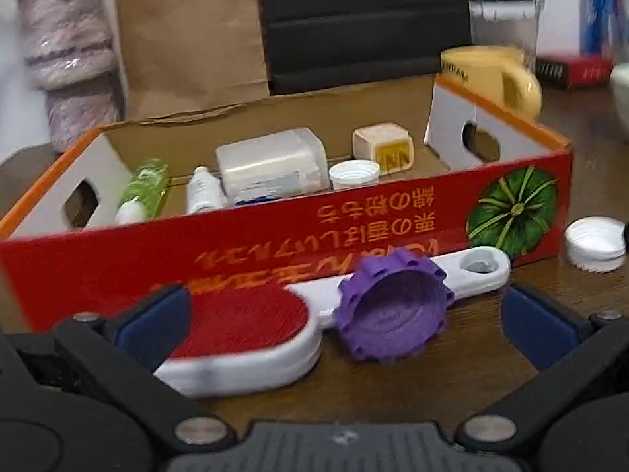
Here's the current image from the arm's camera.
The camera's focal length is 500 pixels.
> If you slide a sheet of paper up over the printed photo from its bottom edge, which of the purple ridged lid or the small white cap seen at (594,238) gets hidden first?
the purple ridged lid
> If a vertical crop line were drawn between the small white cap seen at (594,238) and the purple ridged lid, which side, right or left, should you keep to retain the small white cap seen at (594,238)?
right
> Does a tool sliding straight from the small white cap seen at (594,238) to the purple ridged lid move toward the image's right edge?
no
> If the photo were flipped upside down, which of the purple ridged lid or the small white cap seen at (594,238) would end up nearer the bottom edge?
the small white cap
